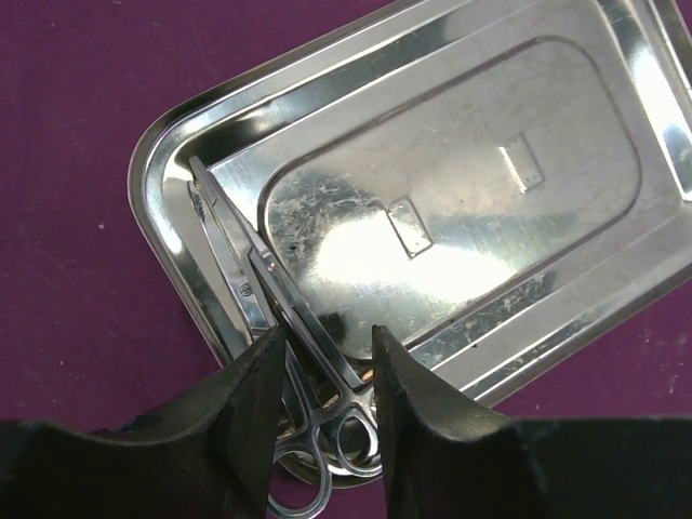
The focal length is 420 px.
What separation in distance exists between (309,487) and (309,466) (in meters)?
0.015

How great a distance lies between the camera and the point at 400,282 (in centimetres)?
17.9

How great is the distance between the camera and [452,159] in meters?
0.182

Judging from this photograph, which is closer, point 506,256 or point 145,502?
point 145,502

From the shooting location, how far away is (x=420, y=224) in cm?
18.0

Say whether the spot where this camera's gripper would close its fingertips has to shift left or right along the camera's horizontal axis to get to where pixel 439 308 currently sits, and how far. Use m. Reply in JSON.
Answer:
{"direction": "right", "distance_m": 0.045}

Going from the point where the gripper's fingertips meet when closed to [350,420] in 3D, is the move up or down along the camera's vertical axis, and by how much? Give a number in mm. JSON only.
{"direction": "down", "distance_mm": 39}

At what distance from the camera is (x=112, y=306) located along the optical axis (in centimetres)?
16.4

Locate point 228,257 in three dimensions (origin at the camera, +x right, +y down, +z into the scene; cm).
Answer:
(-4.9, -0.2, 16.8)

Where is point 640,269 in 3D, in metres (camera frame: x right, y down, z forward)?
(0.134, 0.003, 0.194)

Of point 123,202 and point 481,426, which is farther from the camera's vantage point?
point 123,202

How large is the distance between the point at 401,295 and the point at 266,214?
65mm

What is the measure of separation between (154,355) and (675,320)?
237 millimetres

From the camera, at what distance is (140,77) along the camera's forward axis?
0.165 metres

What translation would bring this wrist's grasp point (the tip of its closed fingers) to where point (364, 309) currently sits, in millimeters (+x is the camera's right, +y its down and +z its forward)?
(13, -5, 28)

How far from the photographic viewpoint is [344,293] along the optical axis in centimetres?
17.6

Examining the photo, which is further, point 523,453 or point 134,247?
point 134,247

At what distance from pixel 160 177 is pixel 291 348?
84mm

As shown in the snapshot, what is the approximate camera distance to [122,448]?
0.133 ft

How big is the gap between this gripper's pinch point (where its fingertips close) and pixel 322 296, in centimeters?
2.8

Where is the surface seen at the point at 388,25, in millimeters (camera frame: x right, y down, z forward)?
(15, -101, 178)

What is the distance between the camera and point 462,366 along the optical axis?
18.0cm

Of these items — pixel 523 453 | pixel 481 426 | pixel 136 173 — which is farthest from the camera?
pixel 136 173

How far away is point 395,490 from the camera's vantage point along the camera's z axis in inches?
3.22

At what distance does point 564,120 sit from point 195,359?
0.191 meters

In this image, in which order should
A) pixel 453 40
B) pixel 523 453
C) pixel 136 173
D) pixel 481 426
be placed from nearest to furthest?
1. pixel 523 453
2. pixel 481 426
3. pixel 136 173
4. pixel 453 40

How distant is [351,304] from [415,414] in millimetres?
103
